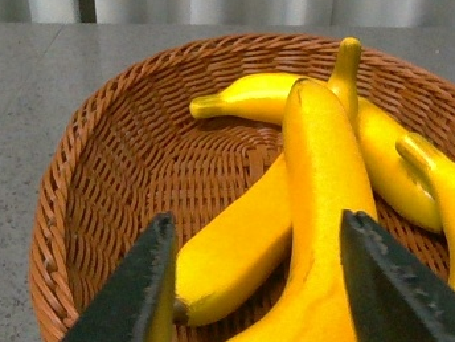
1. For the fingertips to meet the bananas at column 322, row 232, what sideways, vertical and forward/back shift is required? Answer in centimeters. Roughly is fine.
Right: 5 cm / down: 9 cm / forward: 10 cm.
